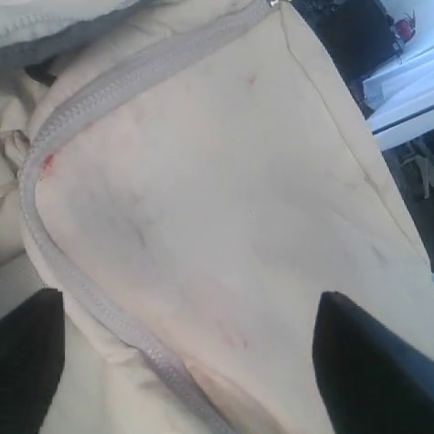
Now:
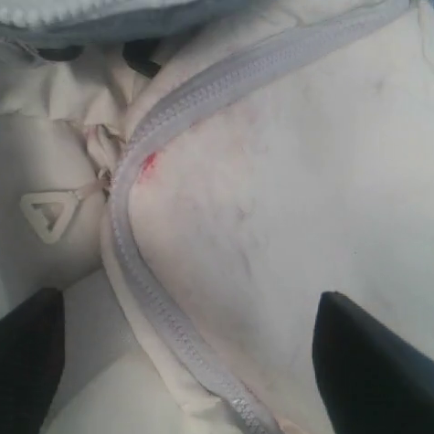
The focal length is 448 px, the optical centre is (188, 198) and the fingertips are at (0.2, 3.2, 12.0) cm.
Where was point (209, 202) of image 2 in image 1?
[105, 190]
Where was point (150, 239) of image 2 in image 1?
[56, 225]
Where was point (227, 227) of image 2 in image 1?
[123, 209]
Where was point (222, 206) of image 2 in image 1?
[117, 192]
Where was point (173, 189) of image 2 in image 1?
[72, 183]
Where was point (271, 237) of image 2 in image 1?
[167, 212]
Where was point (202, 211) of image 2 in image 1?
[99, 198]
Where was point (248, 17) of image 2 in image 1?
[127, 32]
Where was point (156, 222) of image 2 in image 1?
[60, 211]
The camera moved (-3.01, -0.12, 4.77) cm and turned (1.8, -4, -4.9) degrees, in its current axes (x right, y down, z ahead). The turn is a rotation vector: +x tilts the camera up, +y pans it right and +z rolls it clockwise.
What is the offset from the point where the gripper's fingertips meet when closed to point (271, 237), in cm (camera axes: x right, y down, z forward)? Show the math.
Match in image 1: (167, 212)
Lens distortion: small
Without the rotation = (167, 212) rotated by (-1.8, 4, 4.9) degrees = (197, 226)
Parallax in x = 197 - 271 = -74 px
Pixels from centre = 197 - 188 = 9 px
Depth = (focal length * move right - pixels from centre * move ahead) / parallax = (448 * (-3.01) - 9 * 4.77) / (-74) = (-1348.48 - 42.93) / (-74) = -1391.41 / (-74) = 18.8 cm
Right of the camera = (x - centre x) * depth / focal length = (271 - 188) * 18.8 / 448 = 3.5 cm
Down from the camera = (y - centre y) * depth / focal length = (237 - 198) * 18.8 / 448 = 1.6 cm
Offset = (right, down, depth) - fingertips = (3.5, 1.6, 18.8) - (0.2, 3.2, 12.0) = (3.3, -1.6, 6.8) cm
Between the fingers? no
